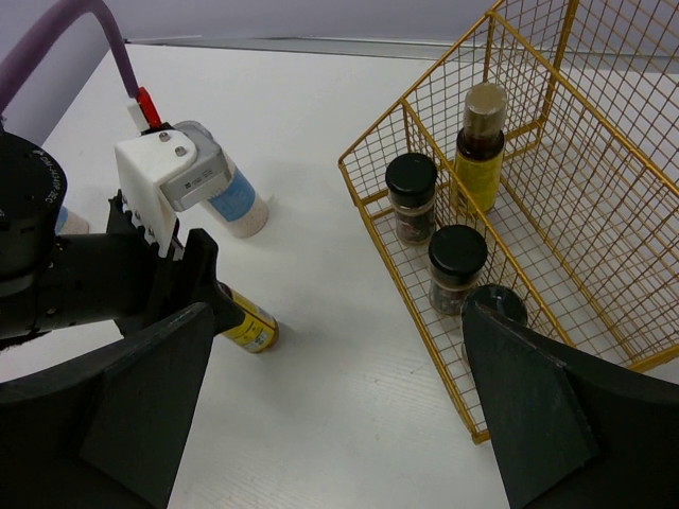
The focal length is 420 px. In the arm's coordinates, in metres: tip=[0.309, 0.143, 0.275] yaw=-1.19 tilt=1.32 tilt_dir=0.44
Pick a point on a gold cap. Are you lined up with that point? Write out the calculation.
Gold cap: at (486, 98)
Going straight down, the gripper lands at: (412, 403)
Gap right in the picture: about 0.083 m
Gap up in the picture: about 0.176 m
Picture right, in the arm's axes = (cos(yaw), sin(yaw)) = (cos(-1.19), sin(-1.19)) = (0.372, -0.928)
Picture up, in the arm's axes = (-sin(yaw), cos(yaw)) = (0.928, 0.372)
Move = gap right * picture right + gap up * picture up = 0.083 * (0.372, -0.928) + 0.176 * (0.928, 0.372) = (0.194, -0.012) m
Target = tip + move = (0.309, 0.143) + (0.194, -0.012) = (0.503, 0.131) m
Length of the move = sqrt(0.194^2 + (-0.012)^2) = 0.194 m
Lined up (within 0.02 m)? 0.194 >= 0.02, so no
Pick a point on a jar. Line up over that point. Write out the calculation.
Jar: at (411, 175)
Going straight down, the gripper lands at: (412, 403)
Gap right in the picture: about 0.025 m
Gap up in the picture: about 0.152 m
Picture right, in the arm's axes = (cos(yaw), sin(yaw)) = (cos(-1.19), sin(-1.19)) = (0.372, -0.928)
Picture up, in the arm's axes = (-sin(yaw), cos(yaw)) = (0.928, 0.372)
Move = gap right * picture right + gap up * picture up = 0.025 * (0.372, -0.928) + 0.152 * (0.928, 0.372) = (0.150, 0.033) m
Target = tip + move = (0.309, 0.143) + (0.150, 0.033) = (0.459, 0.176) m
Length of the move = sqrt(0.150^2 + 0.033^2) = 0.154 m
Lined up already (within 0.02 m)? 0.154 >= 0.02, so no
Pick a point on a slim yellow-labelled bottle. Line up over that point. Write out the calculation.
Slim yellow-labelled bottle: at (480, 154)
Going straight down, the gripper lands at: (412, 403)
Gap right in the picture: about 0.079 m
Gap up in the picture: about 0.165 m
Picture right, in the arm's axes = (cos(yaw), sin(yaw)) = (cos(-1.19), sin(-1.19)) = (0.372, -0.928)
Picture up, in the arm's axes = (-sin(yaw), cos(yaw)) = (0.928, 0.372)
Move = gap right * picture right + gap up * picture up = 0.079 * (0.372, -0.928) + 0.165 * (0.928, 0.372) = (0.183, -0.012) m
Target = tip + move = (0.309, 0.143) + (0.183, -0.012) = (0.492, 0.131) m
Length of the move = sqrt(0.183^2 + (-0.012)^2) = 0.183 m
Lined up already (within 0.02 m)? 0.183 >= 0.02, so no
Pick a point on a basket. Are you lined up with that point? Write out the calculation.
Basket: at (580, 228)
Going straight down, the gripper lands at: (412, 403)
Gap right in the picture: about 0.181 m
Gap up in the picture: about 0.160 m
Picture right, in the arm's axes = (cos(yaw), sin(yaw)) = (cos(-1.19), sin(-1.19)) = (0.372, -0.928)
Picture up, in the arm's axes = (-sin(yaw), cos(yaw)) = (0.928, 0.372)
Move = gap right * picture right + gap up * picture up = 0.181 * (0.372, -0.928) + 0.160 * (0.928, 0.372) = (0.216, -0.108) m
Target = tip + move = (0.309, 0.143) + (0.216, -0.108) = (0.525, 0.035) m
Length of the move = sqrt(0.216^2 + (-0.108)^2) = 0.241 m
Lined up (within 0.02 m)? 0.241 >= 0.02, so no
